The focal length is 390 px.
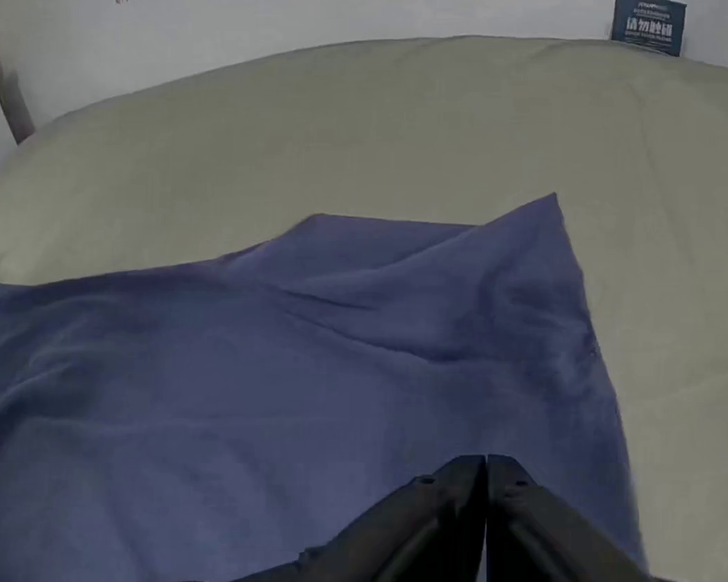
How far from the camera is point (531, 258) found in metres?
0.204

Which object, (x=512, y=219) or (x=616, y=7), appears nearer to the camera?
(x=512, y=219)

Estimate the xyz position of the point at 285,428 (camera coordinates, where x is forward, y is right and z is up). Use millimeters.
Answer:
(178, -39, -63)

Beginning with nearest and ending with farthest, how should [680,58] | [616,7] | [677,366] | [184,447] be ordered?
[677,366], [184,447], [680,58], [616,7]

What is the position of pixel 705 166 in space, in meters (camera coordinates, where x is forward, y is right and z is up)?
(0.240, 0.289, 0.114)

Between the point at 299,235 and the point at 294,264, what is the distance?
0.025m

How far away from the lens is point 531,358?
0.553 ft

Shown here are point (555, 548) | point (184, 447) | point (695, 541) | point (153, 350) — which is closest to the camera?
point (555, 548)

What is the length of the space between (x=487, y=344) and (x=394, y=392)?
5.0cm

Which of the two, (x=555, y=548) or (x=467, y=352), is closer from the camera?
(x=555, y=548)

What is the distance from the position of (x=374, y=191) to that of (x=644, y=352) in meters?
0.210

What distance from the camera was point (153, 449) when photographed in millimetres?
185

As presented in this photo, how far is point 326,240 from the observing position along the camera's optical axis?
0.247 m

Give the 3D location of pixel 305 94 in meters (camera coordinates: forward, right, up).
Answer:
(0.485, -0.090, 0.254)

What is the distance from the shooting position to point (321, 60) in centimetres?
64.8

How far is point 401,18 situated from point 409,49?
0.614 ft

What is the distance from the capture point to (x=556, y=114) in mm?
334

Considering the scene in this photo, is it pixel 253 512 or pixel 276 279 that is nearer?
pixel 253 512

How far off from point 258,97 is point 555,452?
56.1 cm

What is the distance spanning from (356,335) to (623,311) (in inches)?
5.54

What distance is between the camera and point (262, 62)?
74.7 centimetres

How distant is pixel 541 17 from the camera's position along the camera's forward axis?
636mm

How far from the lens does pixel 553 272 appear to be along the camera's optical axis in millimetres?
196
